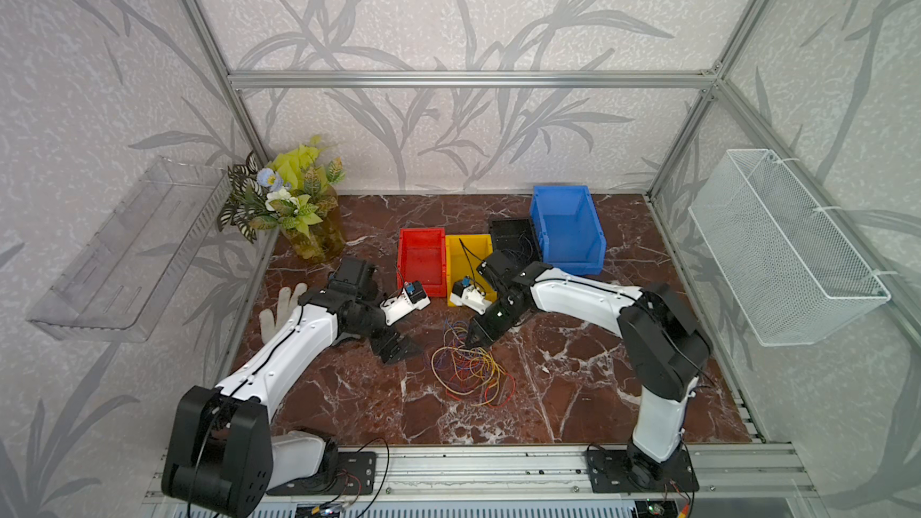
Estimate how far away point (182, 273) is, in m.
0.67
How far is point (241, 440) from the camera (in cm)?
40.6
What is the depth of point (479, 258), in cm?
77.1
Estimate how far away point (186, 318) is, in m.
0.85
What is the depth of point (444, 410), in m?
0.83
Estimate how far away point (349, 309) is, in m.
0.62
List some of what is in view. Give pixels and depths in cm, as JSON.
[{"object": "artificial plant in vase", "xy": [291, 193], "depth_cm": 91.3}]
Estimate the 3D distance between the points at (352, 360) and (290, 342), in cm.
41.1
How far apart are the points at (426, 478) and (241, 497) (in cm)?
43.6
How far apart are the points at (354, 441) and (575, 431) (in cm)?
44.9
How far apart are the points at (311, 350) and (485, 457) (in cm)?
45.7
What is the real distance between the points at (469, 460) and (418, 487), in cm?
10.9
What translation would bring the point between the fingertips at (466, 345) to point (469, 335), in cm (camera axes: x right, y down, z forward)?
0.6, -2.9, -2.0
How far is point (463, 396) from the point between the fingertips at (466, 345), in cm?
10.4
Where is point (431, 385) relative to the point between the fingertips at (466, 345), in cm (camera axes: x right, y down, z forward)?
-7.6, 8.4, -1.0
